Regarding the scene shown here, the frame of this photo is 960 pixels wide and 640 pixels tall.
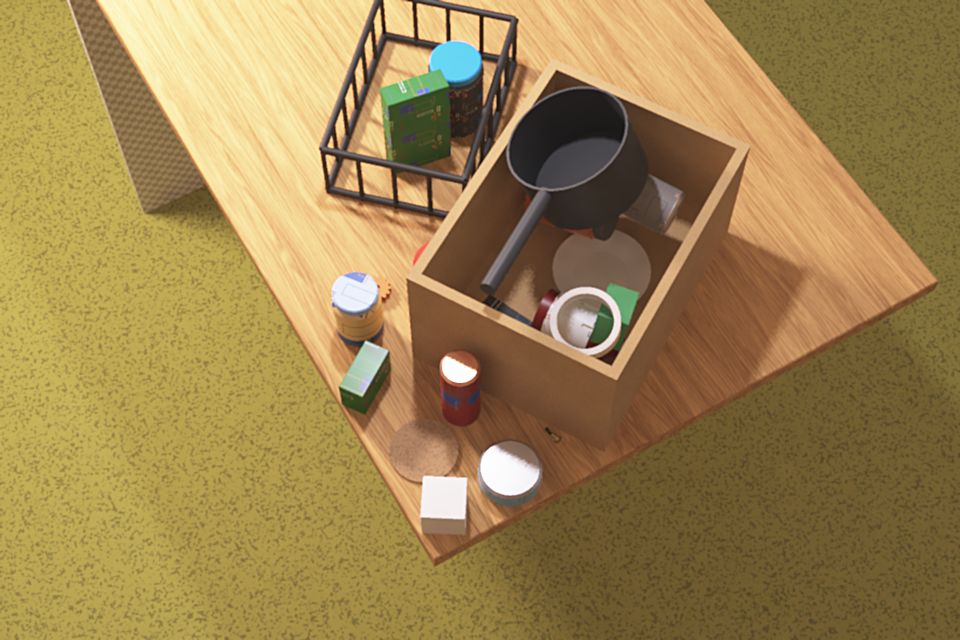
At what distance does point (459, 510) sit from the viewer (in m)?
2.01

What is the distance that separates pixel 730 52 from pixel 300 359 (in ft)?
3.99

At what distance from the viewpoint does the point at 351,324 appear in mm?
2121

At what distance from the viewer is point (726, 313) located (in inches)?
87.05

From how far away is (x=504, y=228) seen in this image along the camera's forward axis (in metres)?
2.27

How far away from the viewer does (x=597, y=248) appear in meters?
2.25

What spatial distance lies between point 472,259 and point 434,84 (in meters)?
0.25

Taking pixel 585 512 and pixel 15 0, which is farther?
pixel 15 0

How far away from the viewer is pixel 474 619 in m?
2.97

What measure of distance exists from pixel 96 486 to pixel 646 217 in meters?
1.46

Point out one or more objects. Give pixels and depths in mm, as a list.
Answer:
- cube (444, 505): 2011 mm

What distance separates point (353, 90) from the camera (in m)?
2.32

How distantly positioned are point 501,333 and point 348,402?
27.2 centimetres

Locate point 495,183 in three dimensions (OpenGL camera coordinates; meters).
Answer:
(0.021, 0.186, -2.119)

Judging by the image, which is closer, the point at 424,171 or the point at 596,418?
the point at 596,418

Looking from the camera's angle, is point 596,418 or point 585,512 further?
point 585,512

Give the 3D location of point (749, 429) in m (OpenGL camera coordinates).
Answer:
(0.547, -0.222, -3.161)

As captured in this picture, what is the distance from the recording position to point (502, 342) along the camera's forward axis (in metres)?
1.99
